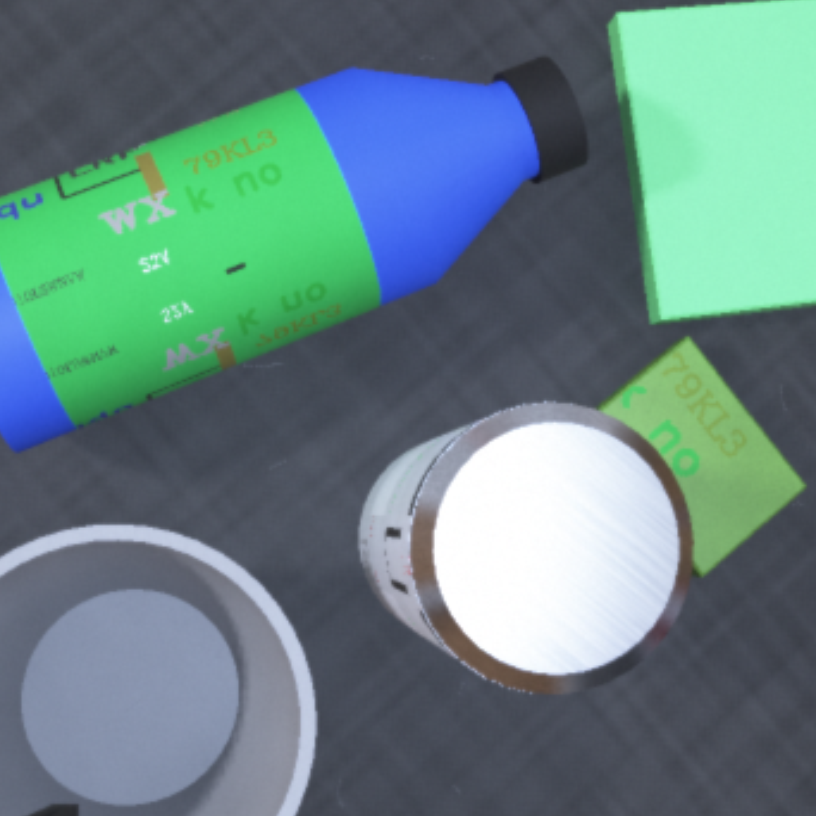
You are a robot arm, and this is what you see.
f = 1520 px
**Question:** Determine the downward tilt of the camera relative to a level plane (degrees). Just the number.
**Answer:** 83

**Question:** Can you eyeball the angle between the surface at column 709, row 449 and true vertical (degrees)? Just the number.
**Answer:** 90

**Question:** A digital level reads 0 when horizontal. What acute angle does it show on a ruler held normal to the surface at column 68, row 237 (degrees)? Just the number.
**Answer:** 71

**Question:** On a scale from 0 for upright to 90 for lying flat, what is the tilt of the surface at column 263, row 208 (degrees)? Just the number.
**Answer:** 88

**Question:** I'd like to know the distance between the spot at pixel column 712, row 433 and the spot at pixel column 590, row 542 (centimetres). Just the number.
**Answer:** 13.9

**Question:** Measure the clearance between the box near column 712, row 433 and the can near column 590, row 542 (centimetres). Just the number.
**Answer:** 1.7

